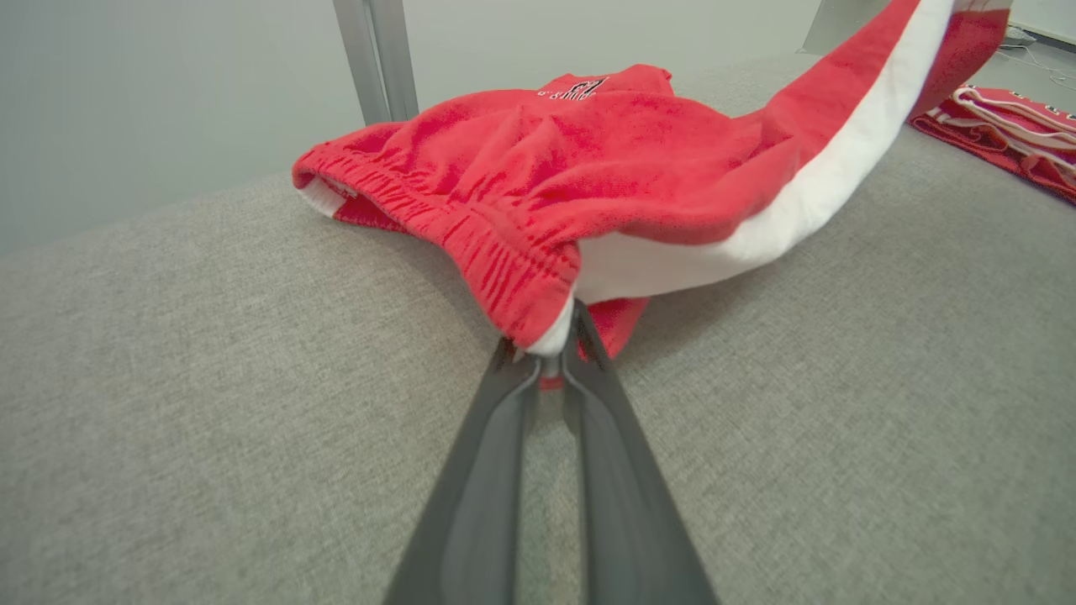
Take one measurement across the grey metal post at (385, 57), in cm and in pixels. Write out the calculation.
Actual size ≈ 7.5 cm
Endpoints: (348, 63), (409, 54)
Size in pixels = sqrt((409 - 348)^2 + (63 - 54)^2) = 62 px
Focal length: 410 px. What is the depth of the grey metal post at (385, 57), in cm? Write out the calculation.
Distance = focal length * actual size / size in pixels = 410 * 7.5 / 62 = 49.6 cm
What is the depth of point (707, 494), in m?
0.12
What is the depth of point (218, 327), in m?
0.16
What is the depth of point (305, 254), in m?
0.19
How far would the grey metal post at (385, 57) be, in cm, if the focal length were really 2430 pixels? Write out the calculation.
Distance = focal length * actual size / size in pixels = 2430 * 7.5 / 62 = 294.0 cm
